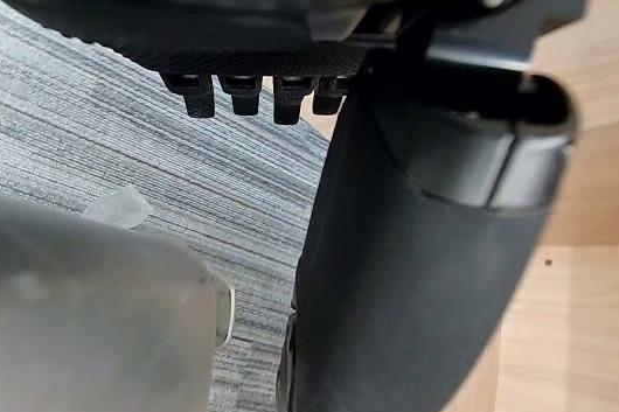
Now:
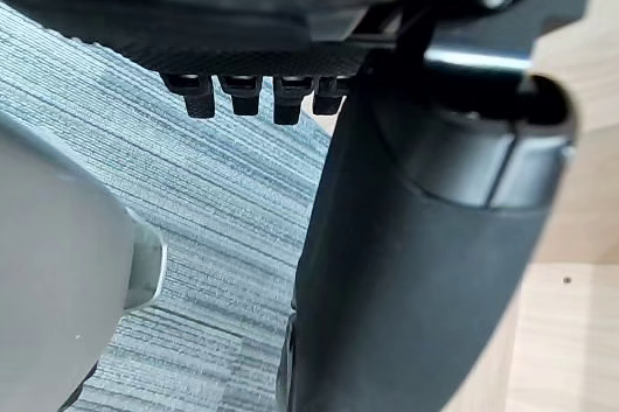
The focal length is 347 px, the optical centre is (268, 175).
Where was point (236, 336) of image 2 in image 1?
[245, 341]
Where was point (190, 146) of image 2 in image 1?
[188, 155]
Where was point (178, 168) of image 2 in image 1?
[177, 179]
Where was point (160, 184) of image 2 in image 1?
[161, 196]
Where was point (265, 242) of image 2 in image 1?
[267, 246]
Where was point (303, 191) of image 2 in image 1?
[300, 193]
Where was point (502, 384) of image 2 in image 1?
[493, 363]
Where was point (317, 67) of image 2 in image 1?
on the gripper
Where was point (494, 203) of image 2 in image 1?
on the gripper
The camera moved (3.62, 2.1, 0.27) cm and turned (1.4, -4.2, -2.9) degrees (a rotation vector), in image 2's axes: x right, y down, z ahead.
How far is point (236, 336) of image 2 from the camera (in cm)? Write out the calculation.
Match in image 1: (245, 341)
Lens distortion: small
Without the rotation = (245, 341) rotated by (-1.4, 4.2, 2.9) degrees = (262, 350)
Disparity in x = 262 − 236 = 26 px
Pixels from centre = 262 − 268 = -6 px
Depth = (focal length × move right − pixels from centre × move ahead) / disparity = (347 × 3.62 − (-6) × 0.27) / 26 = (1256.14 − (-1.62)) / 26 = 1257.76 / 26 = 48.4 cm
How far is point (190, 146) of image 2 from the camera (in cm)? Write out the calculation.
Match in image 1: (188, 155)
Lens distortion: small
Without the rotation = (188, 155) rotated by (-1.4, 4.2, 2.9) degrees = (215, 160)
Disparity in x = 215 − 190 = 25 px
Pixels from centre = 215 − 268 = -53 px
Depth = (focal length × move right − pixels from centre × move ahead) / disparity = (347 × 3.62 − (-53) × 0.27) / 25 = (1256.14 − (-14.31)) / 25 = 1270.45 / 25 = 50.8 cm
